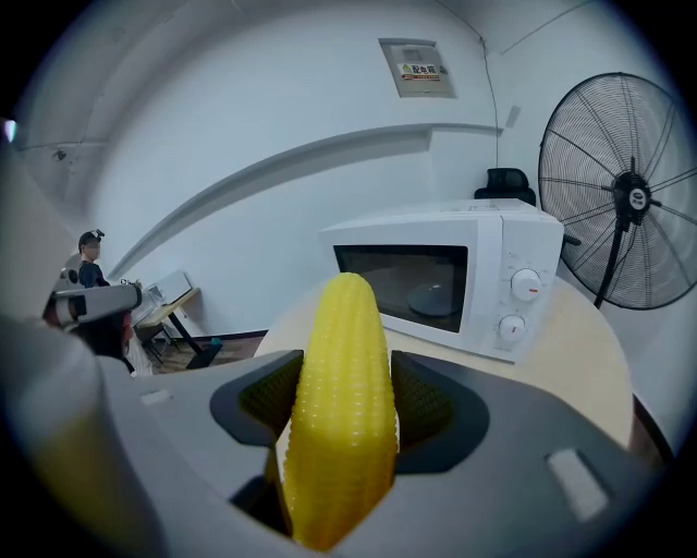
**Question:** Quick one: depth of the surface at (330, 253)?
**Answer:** I'd say 385 millimetres.

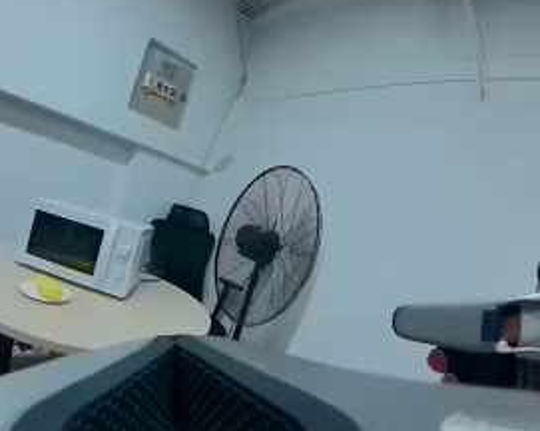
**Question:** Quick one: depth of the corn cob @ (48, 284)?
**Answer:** I'd say 682 millimetres.

